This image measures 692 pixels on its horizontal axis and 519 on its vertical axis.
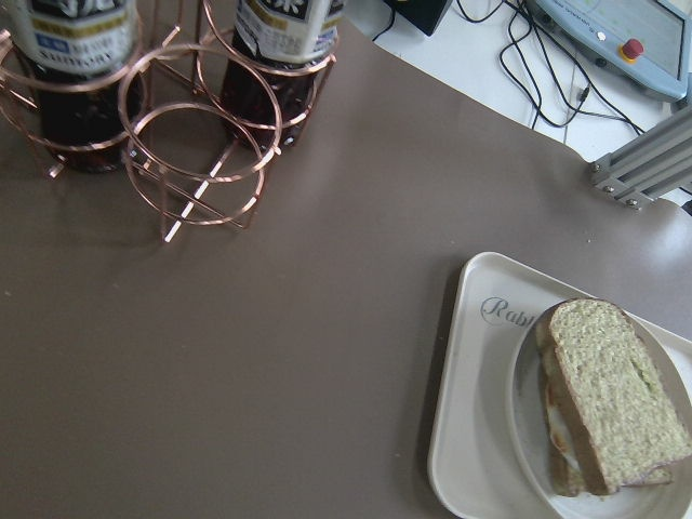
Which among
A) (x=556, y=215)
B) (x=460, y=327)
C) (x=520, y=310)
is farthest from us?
(x=556, y=215)

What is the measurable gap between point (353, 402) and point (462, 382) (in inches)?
3.84

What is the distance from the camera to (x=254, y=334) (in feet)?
1.203

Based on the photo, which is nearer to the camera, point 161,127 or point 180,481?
point 180,481

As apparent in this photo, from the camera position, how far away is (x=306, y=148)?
43.0 cm

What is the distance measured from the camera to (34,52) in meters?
0.252

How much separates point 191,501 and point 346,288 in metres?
0.185

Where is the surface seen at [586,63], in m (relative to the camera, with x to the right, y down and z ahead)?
(0.373, -0.310, 0.779)

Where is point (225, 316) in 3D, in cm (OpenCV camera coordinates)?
(-8.7, 3.9, 36.4)

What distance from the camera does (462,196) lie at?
1.557ft

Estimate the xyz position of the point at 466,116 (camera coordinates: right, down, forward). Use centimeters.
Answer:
(12.1, -14.8, 50.8)

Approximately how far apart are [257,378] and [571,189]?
37.8 cm

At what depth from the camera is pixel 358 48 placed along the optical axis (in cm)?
48.4

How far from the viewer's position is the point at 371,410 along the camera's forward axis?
1.246 ft

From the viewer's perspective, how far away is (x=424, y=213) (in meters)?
0.453

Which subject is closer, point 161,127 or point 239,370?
point 239,370

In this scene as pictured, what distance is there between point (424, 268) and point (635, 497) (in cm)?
27.6

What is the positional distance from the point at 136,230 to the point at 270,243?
0.097 metres

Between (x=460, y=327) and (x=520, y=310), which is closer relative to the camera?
(x=460, y=327)

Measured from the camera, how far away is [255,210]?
39.0cm

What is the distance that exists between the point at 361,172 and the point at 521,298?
18.6 centimetres

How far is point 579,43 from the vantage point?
0.771 meters

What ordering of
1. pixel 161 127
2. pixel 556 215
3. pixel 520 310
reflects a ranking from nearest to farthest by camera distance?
pixel 161 127, pixel 520 310, pixel 556 215
